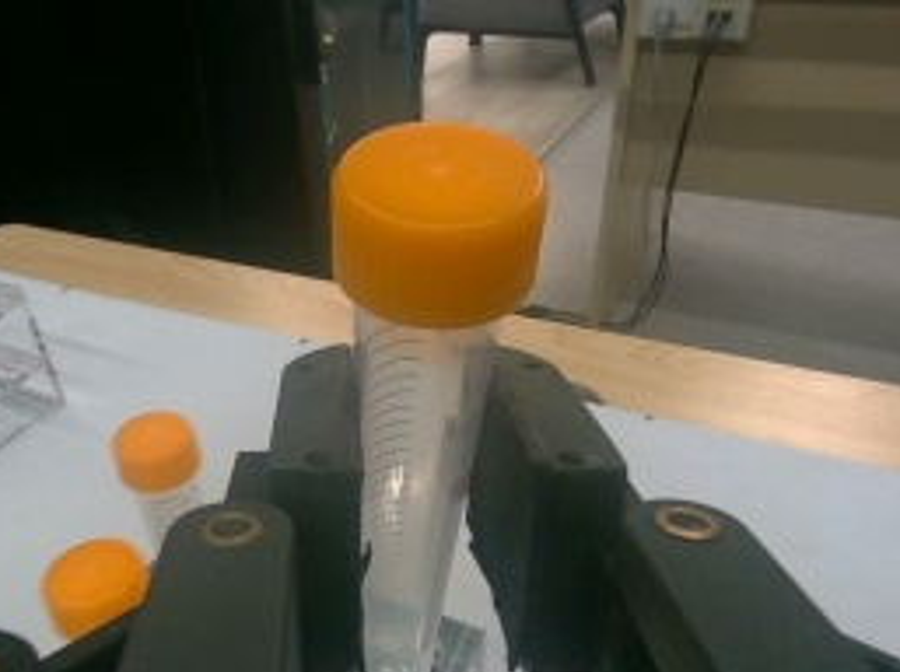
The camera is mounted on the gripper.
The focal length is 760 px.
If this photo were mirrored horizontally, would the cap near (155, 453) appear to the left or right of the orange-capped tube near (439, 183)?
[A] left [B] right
B
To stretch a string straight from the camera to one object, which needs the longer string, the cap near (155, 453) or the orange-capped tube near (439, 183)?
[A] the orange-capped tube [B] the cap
B
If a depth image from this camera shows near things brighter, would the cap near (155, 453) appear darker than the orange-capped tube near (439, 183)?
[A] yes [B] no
A
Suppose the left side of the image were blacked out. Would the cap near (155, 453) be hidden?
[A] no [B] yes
B
